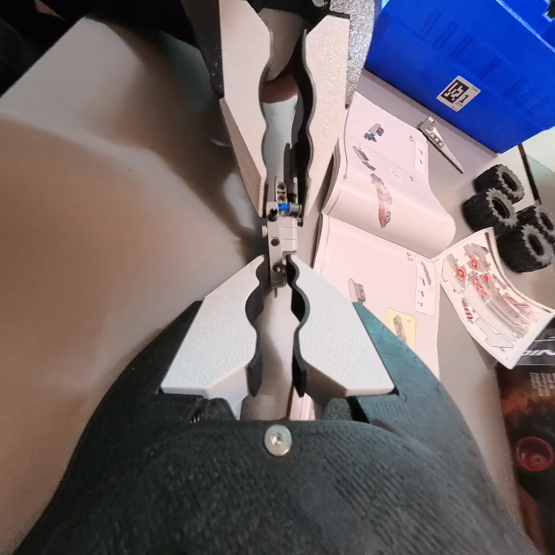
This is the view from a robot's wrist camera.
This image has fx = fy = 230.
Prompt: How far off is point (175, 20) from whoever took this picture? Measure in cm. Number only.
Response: 19.1

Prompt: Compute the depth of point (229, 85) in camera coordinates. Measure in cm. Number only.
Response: 11.8

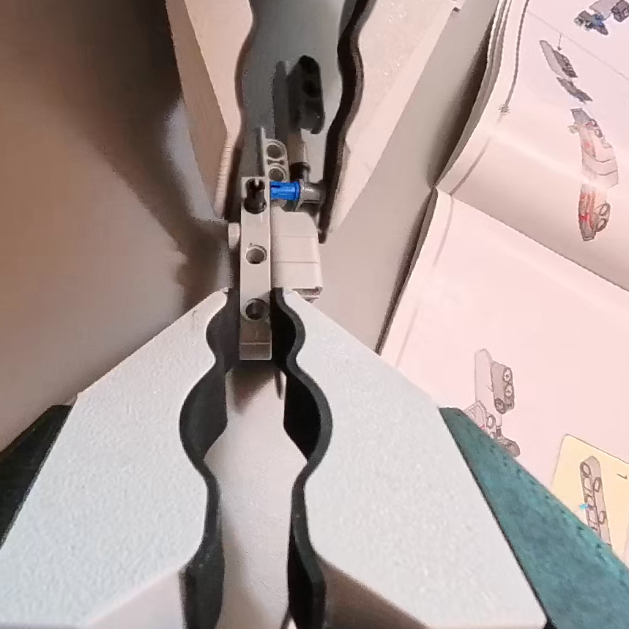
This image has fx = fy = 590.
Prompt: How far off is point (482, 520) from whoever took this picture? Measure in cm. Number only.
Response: 7.7

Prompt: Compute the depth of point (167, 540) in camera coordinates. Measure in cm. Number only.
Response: 7.0

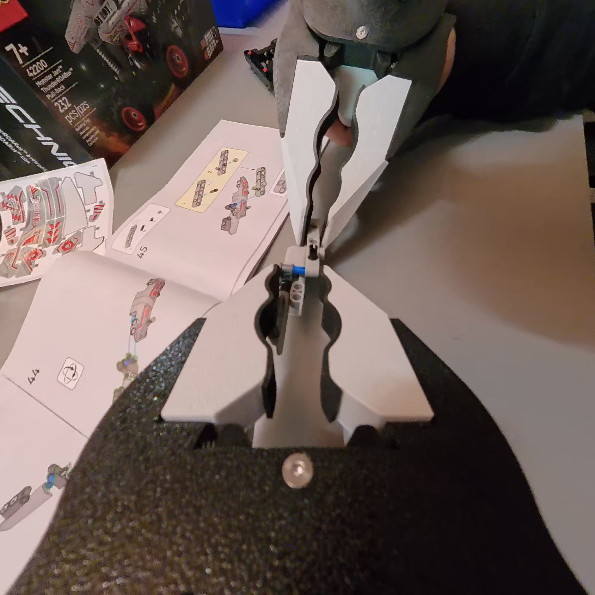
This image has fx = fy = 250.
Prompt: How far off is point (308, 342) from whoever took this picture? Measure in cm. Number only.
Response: 16.6

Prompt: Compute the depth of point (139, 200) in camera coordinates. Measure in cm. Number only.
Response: 24.0

